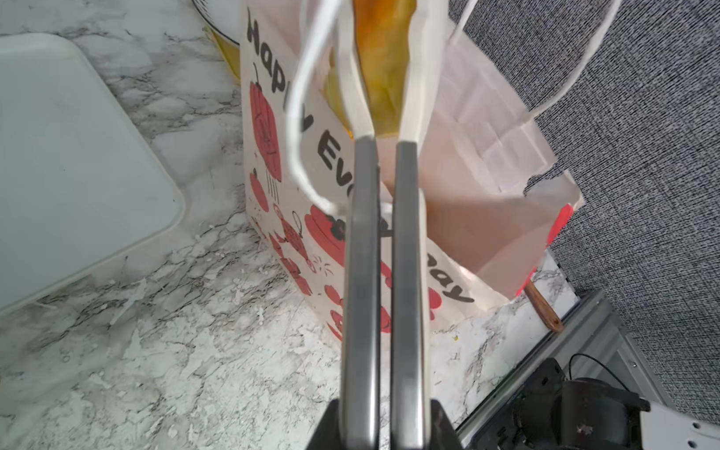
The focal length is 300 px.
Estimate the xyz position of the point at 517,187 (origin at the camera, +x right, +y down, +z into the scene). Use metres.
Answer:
(0.118, -0.026, 0.215)

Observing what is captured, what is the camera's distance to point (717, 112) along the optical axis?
0.374 m

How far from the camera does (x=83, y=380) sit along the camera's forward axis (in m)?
0.273

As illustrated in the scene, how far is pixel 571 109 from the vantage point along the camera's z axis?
0.512m

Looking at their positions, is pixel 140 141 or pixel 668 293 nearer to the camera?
pixel 140 141

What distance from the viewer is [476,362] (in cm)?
40.2

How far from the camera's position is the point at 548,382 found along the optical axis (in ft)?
1.336

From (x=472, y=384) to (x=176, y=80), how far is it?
1.801ft

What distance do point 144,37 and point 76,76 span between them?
0.317 feet

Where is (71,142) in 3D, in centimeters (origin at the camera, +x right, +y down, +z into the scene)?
(-30.7, -8.1, 34.6)

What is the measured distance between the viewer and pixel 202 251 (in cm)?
34.5

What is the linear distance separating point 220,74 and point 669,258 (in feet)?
2.460

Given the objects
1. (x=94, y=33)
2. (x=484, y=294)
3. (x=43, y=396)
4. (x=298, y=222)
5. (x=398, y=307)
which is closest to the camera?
(x=398, y=307)

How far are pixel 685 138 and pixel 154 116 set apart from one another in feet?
2.368

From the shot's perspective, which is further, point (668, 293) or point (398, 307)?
point (668, 293)

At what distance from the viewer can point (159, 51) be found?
0.423 m

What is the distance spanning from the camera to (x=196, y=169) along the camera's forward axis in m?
0.379

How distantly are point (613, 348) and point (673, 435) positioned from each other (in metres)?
0.304

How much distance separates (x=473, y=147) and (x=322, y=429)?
214mm

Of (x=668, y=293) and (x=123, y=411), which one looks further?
(x=668, y=293)

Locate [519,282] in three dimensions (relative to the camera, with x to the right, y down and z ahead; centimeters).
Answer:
(8.0, 2.7, 14.1)

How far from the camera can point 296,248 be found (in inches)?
10.52

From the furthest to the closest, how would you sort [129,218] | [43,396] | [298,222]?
[129,218], [43,396], [298,222]
